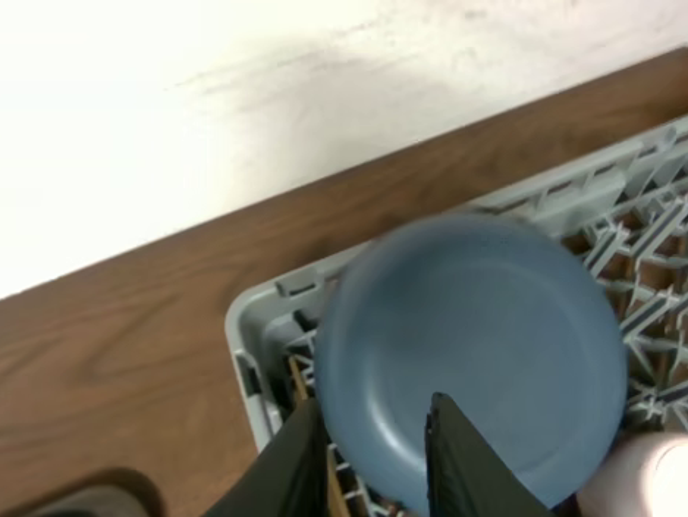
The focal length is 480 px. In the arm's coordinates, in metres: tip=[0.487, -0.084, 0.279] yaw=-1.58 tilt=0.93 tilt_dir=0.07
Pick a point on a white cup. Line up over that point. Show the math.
White cup: at (672, 483)
Spot straight below the gripper: (405, 491)
Offset right in the picture ≈ 0.136 m
Offset up in the picture ≈ 0.002 m
Picture right, in the arm's axes = (cos(yaw), sin(yaw)) = (cos(-1.58), sin(-1.58)) = (-0.009, -1.000)
Picture up, in the arm's axes = (-sin(yaw), cos(yaw)) = (1.000, -0.009)
Move = offset right × picture right + offset up × picture up = 0.136 × (-0.009, -1.000) + 0.002 × (1.000, -0.009) = (0.001, -0.136) m
Goal = tip + move = (0.487, -0.084) + (0.001, -0.136) = (0.488, -0.220) m
Length of the move = √(0.001² + (-0.136)²) = 0.136 m
Lined up before moving (within 0.02 m)? 0.136 ≥ 0.02, so no
